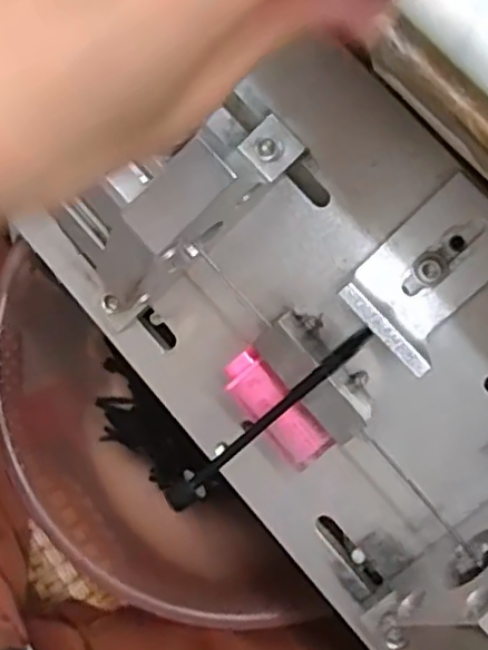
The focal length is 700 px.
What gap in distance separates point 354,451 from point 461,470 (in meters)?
0.042

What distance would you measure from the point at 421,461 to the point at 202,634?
0.908 ft

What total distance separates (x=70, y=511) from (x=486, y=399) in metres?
0.378

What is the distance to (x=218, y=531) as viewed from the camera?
0.588 m

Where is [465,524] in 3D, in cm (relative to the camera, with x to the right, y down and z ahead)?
(8.6, 7.5, 28.8)

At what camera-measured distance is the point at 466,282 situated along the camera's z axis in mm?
268

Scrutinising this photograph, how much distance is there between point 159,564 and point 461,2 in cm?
47.6

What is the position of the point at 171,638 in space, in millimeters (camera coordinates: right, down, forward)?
(-48, 202, 504)

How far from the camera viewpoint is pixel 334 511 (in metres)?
0.302

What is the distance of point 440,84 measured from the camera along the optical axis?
19.2 centimetres

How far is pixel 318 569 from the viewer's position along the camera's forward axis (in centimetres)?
30.5

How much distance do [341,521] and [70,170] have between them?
0.205 metres

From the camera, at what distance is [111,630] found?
52.2 centimetres

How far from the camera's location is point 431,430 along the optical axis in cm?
28.6

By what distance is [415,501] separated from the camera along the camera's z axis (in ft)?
0.958

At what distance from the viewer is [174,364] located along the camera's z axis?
0.309 meters

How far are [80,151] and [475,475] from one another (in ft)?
0.694

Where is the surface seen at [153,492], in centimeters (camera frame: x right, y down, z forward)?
(-7.3, 13.0, 59.3)
